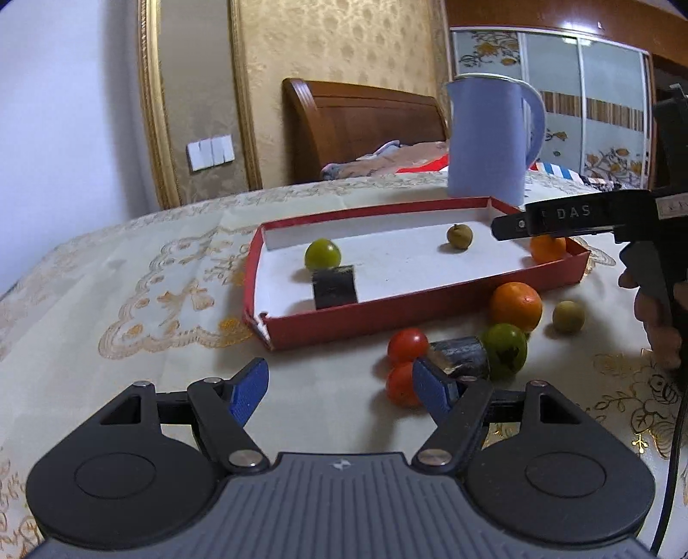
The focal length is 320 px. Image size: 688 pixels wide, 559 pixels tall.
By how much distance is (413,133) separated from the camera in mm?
1971

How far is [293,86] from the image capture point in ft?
3.722

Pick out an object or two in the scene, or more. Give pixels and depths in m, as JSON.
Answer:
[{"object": "tomato", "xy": [407, 344], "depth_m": 0.194}]

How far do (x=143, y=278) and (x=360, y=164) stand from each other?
3.639 ft

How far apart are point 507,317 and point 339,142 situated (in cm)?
133.2

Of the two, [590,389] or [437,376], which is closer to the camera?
[437,376]

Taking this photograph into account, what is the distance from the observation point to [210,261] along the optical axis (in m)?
0.366

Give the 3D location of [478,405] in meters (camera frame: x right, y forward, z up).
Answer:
(0.039, 0.080, -0.033)

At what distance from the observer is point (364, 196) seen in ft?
1.860

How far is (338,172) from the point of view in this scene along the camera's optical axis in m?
1.223

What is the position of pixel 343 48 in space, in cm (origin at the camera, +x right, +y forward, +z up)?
(1.4, 138.8, 127.4)

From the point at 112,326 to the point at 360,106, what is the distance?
159.7cm

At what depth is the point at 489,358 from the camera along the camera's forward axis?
6.82 inches

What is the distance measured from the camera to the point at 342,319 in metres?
0.214

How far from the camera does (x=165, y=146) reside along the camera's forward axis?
78.8 centimetres

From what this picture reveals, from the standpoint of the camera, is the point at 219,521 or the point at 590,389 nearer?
the point at 219,521

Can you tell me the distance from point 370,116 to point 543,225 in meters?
1.646
